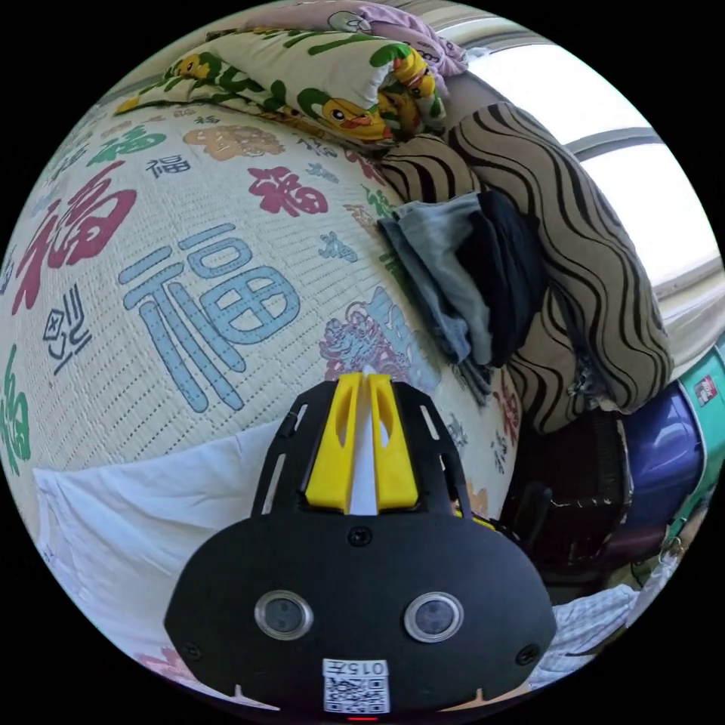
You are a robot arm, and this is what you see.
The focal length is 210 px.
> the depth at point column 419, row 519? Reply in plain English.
Depth: 1.9 in.
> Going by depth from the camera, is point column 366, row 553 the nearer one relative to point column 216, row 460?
yes
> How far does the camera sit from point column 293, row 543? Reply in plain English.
The camera is 1.7 in from point column 293, row 543.
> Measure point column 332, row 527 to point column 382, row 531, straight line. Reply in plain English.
I'd say 0.5 in.
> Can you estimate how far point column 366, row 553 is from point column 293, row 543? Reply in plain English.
approx 0.8 in
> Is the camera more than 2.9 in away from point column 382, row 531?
no
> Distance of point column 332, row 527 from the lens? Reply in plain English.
Looks like 1.9 in.
